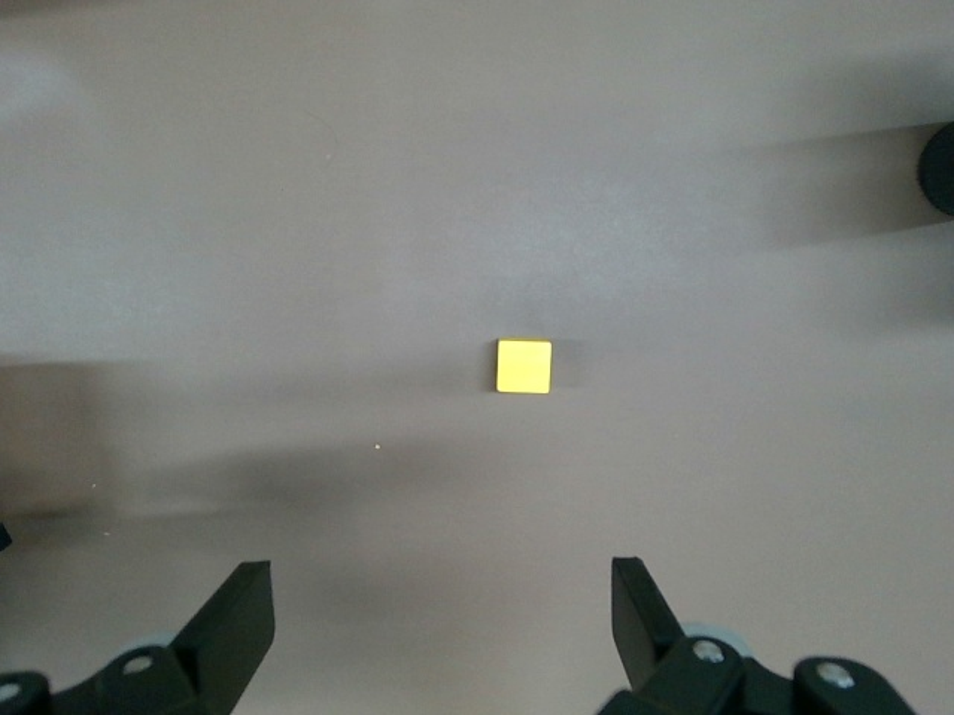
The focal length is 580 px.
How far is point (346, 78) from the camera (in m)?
0.566
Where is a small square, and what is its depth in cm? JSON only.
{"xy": [525, 358], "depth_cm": 54.4}
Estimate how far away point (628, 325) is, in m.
0.583
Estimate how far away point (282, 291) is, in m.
0.591
